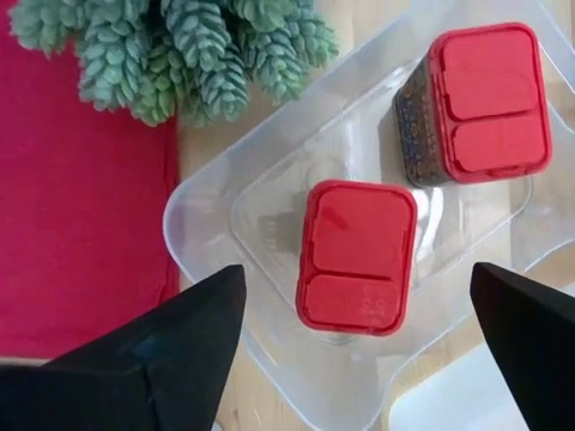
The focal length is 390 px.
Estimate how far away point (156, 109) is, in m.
0.152
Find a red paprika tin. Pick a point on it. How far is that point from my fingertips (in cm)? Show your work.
Where the fingertips would meet: at (360, 279), depth ≈ 10.9 cm
Red paprika tin: at (362, 214), depth ≈ 16.7 cm
Ahead = object depth − fingertip depth = 16.7 − 10.9 = 5.8 cm
Right of the fingertips ≈ 0.7 cm
Down from the fingertips ≈ -1.8 cm
Total distance = √(ahead² + right² + down²) = √(5.8² + 0.7² + (-1.8)²) = 6.1 cm
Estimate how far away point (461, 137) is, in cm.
16.7
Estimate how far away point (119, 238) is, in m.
0.242
